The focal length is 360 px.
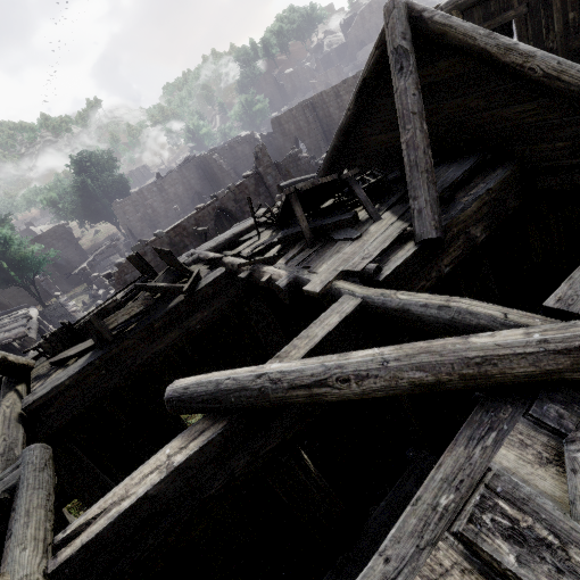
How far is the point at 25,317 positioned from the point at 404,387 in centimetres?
2665

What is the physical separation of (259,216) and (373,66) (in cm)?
407

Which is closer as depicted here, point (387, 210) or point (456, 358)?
point (456, 358)

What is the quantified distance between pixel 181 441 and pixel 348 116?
8.12m

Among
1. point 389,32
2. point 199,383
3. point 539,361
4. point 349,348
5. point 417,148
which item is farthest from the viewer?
point 389,32

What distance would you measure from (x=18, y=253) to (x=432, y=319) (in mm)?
36026

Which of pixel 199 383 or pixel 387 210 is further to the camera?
pixel 387 210

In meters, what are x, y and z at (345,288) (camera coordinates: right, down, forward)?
(0.82, -0.03, 5.25)

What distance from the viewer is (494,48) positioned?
577 cm

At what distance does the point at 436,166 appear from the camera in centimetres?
750

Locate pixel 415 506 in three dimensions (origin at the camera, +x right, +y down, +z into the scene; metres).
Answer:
(0.87, 1.49, 2.44)

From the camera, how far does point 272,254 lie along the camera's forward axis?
25.3ft

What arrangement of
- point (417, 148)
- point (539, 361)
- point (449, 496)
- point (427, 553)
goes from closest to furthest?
1. point (427, 553)
2. point (449, 496)
3. point (539, 361)
4. point (417, 148)

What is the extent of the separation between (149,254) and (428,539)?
823 inches

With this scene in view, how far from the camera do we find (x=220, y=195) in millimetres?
22839

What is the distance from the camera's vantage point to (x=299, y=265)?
6558mm

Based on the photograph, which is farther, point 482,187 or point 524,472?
point 482,187

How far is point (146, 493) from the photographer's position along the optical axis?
3658 millimetres

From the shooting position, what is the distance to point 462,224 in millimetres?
5831

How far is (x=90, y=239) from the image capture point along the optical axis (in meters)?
63.4

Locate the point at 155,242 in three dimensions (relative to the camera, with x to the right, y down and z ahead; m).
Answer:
(-7.48, -2.65, 21.06)

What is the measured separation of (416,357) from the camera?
3013mm

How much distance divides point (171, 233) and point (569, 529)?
855 inches
